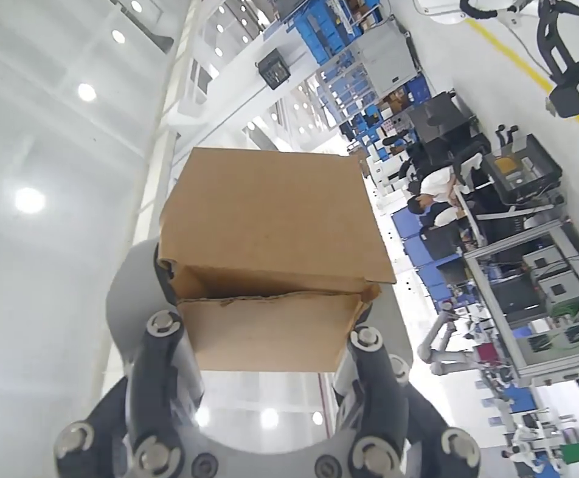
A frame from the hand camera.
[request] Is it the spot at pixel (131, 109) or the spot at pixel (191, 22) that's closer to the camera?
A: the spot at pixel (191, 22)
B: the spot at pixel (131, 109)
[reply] B: the spot at pixel (131, 109)
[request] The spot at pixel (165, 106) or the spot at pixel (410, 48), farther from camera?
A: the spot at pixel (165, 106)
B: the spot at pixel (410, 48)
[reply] A: the spot at pixel (165, 106)
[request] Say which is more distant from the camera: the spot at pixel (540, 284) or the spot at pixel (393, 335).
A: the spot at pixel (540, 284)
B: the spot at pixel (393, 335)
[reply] A: the spot at pixel (540, 284)
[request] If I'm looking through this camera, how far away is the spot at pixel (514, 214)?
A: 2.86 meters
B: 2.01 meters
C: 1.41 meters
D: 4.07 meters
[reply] A: 2.86 meters
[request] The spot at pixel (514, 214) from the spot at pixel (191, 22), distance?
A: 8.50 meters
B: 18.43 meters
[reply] A: 8.50 meters
